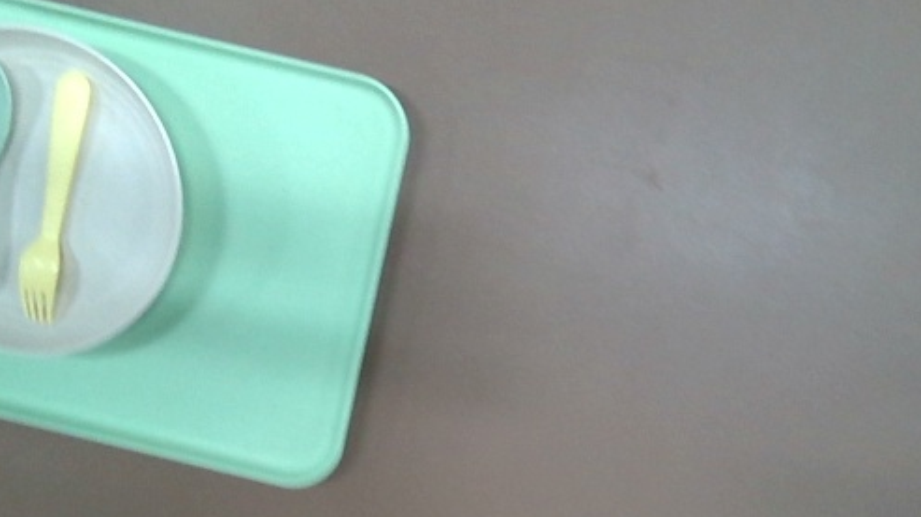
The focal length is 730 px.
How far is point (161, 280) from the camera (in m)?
0.45
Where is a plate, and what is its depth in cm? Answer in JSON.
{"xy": [122, 230], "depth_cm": 45.4}
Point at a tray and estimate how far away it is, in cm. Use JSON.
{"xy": [230, 379], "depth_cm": 47.0}
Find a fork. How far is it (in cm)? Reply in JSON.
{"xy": [40, 267], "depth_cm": 45.1}
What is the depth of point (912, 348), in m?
0.45
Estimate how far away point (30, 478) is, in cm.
49.1
